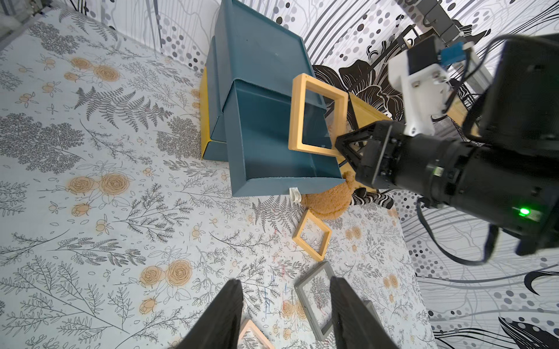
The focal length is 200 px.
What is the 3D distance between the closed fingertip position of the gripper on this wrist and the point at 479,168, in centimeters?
18.1

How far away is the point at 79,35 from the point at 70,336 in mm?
518

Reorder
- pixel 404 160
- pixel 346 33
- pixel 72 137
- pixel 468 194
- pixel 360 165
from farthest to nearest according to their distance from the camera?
pixel 346 33, pixel 72 137, pixel 360 165, pixel 404 160, pixel 468 194

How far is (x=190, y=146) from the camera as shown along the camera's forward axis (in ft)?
1.454

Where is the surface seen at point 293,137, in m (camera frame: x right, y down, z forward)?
(0.014, -0.047, 0.257)

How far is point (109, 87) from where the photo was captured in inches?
15.66

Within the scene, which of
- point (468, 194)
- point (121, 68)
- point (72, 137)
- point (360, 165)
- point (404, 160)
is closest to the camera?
point (468, 194)

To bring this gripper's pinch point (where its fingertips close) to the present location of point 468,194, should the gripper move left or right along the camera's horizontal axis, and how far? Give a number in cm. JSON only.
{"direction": "right", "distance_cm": 15.5}

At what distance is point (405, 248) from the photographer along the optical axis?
0.740m

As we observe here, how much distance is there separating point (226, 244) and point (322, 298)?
0.854 feet

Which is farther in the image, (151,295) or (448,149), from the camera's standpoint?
(151,295)

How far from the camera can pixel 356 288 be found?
53.4 cm

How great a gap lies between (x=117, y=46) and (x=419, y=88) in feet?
1.973

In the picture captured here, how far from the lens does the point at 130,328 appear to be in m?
0.279

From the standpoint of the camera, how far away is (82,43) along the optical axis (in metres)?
0.405

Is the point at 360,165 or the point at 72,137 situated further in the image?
the point at 72,137

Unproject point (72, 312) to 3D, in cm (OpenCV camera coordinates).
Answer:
(-27.8, 17.0, 25.8)

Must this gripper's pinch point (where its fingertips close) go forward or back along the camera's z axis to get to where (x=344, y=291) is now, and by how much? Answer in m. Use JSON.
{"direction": "back", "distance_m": 0.018}

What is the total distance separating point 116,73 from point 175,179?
10.06 inches

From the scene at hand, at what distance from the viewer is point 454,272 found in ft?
2.243

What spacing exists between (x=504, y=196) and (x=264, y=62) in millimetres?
345

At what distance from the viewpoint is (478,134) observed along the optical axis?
0.160m

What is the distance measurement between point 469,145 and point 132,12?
26.06 inches

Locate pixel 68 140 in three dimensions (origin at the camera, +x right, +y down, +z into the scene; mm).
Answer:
(-362, -56, 329)

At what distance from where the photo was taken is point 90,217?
0.305 metres

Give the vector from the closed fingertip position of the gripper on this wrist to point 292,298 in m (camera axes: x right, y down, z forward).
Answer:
(0.021, 0.201, 0.329)

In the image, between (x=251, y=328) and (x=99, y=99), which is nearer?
(x=251, y=328)
